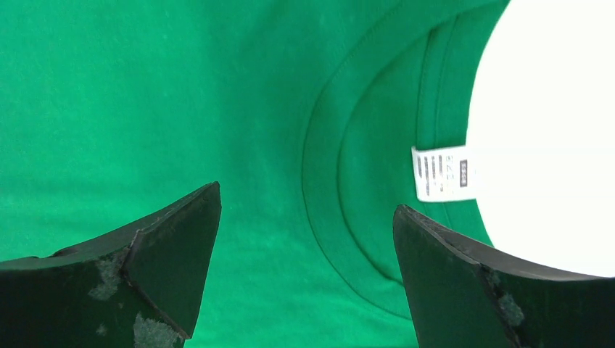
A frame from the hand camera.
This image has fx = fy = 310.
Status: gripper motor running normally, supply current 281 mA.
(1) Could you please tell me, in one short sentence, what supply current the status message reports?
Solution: The reported supply current is 281 mA.
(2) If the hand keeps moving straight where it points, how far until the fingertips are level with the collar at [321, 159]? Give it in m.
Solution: 0.036
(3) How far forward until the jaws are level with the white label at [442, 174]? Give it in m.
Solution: 0.025
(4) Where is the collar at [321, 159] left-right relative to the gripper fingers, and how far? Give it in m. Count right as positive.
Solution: 0.010
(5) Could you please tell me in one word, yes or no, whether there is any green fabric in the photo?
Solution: Yes
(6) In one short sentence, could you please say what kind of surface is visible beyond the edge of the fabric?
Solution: A plain, bright white surface is visible beyond the fabric.
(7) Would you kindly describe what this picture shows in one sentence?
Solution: Two dark gripper fingers are seen above a green garment with a ribbed, curved neckline and a small white label inside it.
